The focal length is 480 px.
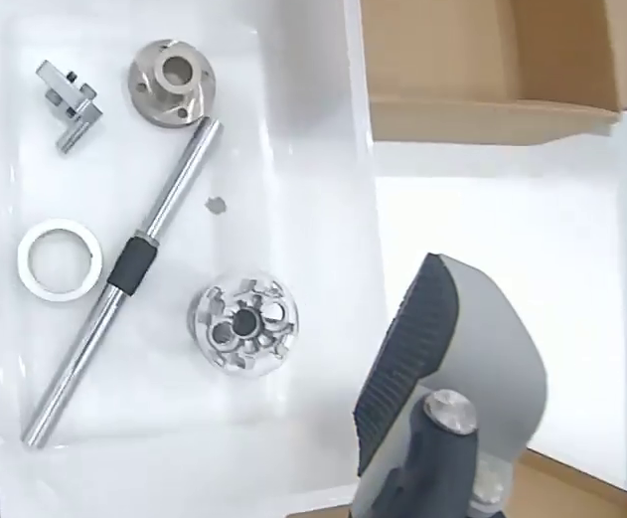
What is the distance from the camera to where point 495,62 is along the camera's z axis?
394 mm

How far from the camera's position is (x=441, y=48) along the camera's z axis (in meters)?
0.374

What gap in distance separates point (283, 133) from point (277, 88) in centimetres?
3.0

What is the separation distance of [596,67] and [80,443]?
40.7 cm

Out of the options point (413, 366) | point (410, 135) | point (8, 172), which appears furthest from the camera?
point (410, 135)

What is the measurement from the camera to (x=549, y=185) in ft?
1.361

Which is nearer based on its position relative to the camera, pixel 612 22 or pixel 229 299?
pixel 229 299

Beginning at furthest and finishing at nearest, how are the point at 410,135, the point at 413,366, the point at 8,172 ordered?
the point at 410,135, the point at 8,172, the point at 413,366

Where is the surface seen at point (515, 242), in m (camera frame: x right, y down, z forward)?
(0.147, -0.012, 0.398)

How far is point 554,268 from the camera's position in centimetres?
41.3

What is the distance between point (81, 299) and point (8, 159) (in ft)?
0.307

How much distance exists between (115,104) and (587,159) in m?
0.376

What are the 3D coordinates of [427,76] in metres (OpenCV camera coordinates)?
(0.082, -0.133, 0.368)

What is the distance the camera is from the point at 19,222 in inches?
9.67

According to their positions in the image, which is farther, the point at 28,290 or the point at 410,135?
the point at 410,135

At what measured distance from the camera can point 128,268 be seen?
0.864ft

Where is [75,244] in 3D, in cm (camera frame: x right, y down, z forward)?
(-14.1, -0.7, 26.0)

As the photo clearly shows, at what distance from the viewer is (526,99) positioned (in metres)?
0.397

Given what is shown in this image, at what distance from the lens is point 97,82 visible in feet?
0.877

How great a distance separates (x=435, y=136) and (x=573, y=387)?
0.220 m

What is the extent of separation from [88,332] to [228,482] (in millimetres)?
112

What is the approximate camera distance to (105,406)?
26.5 cm

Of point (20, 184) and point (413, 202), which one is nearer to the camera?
point (20, 184)
